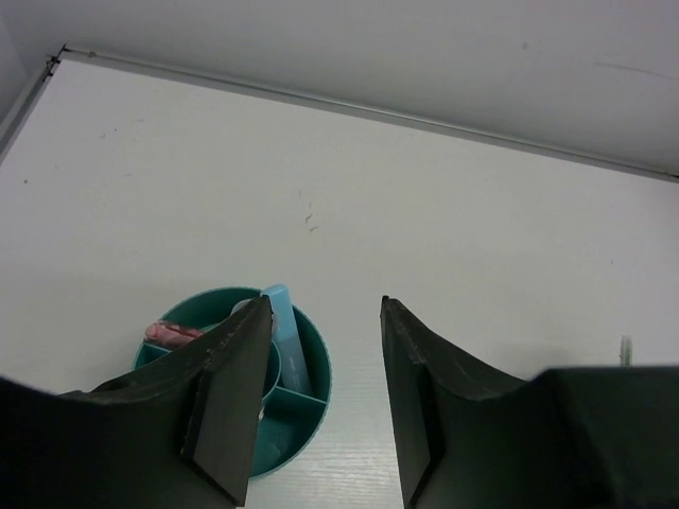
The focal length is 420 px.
What is the direct line distance between the surface at (337,481) and the surface at (413,75)?
A) 0.403 m
B) 0.583 m
C) 0.192 m
D) 0.278 m
B)
whether the surface at (168,385) is farther from the viewer than the surface at (521,17)
A) No
B) Yes
A)
Next, the distance between the surface at (521,17) and the surface at (168,385).
A) 1.423 m
B) 0.694 m
B)
What distance is the surface at (223,299) from the camera at?
A) 0.957 m
B) 0.580 m
C) 0.352 m
D) 1.578 m
C)
Which is nearest the camera out of the surface at (201,352) and the surface at (413,75)?
A) the surface at (201,352)
B) the surface at (413,75)
A)
